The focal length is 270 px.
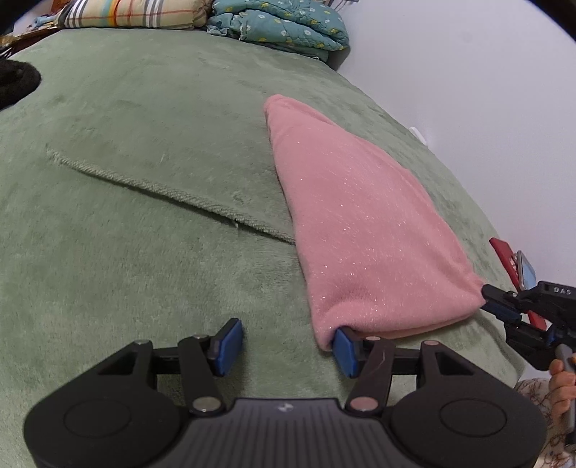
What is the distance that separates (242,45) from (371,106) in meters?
0.543

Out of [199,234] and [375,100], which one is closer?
[199,234]

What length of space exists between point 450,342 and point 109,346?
274 millimetres

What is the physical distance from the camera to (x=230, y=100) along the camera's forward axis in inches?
14.10

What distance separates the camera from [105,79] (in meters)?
0.291

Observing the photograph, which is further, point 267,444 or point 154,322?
point 154,322

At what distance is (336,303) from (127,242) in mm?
149

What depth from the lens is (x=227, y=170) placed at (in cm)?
25.2

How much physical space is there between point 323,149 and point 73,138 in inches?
10.69

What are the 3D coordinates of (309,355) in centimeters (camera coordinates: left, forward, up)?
(-1.6, 17.1, -6.2)

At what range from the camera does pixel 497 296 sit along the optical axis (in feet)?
0.716

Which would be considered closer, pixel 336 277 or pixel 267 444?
pixel 267 444

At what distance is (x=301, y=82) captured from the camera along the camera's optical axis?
584mm

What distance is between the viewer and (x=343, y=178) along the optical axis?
0.217 m

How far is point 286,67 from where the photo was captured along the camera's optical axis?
676 mm

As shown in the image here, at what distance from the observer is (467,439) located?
40mm

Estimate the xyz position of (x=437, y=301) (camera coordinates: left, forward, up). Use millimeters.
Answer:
(-126, 193, -32)

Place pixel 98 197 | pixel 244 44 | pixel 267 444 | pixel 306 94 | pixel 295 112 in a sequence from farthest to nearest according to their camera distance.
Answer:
pixel 244 44
pixel 306 94
pixel 295 112
pixel 98 197
pixel 267 444

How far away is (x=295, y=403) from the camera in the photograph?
2.46 inches

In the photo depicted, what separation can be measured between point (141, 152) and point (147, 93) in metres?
0.167

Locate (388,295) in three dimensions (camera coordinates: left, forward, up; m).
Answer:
(-0.072, 0.174, -0.023)

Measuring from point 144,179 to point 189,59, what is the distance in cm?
46.8

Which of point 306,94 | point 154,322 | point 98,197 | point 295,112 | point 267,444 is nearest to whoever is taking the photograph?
point 267,444
